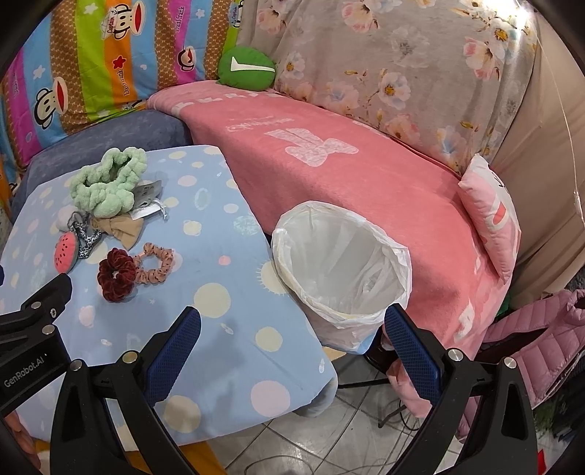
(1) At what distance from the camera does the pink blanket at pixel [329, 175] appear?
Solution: About 520 mm.
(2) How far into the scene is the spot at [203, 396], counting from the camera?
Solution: About 205 mm.
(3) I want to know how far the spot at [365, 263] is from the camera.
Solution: About 483 mm.
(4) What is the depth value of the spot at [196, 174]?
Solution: About 481 mm.
